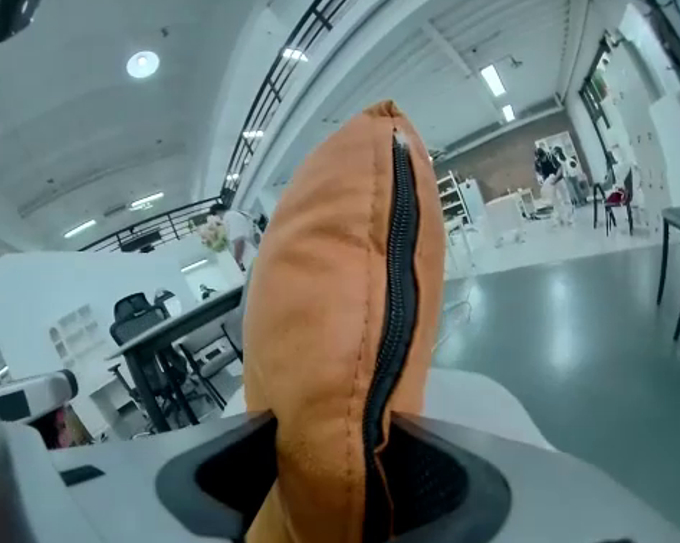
For this image, determine the depth of the point at column 214, row 168. Give it in centimetres. No need to be exact. Digits only. -> 611
Find the distance between the point at column 247, row 130 and the camera. Give it in centimetres. No need to be exact. Digits only. -> 365
Tell me how far into the scene the point at column 193, row 130 sits, measured from the camera. Give it in centimetres. No need to be exact. Digits only. -> 479
From this vantage point, how far off is the point at column 242, row 239? Give it in centimetres. No need to be exact. Digits only. -> 198
What is the direct line distance between the point at column 345, row 118 and the point at column 247, row 130? Give it in centimetres. No need to be exact. Digits only. -> 189
Could you check which is nearer to the camera, the point at column 249, row 118 or the point at column 213, row 244? -> point at column 213, row 244
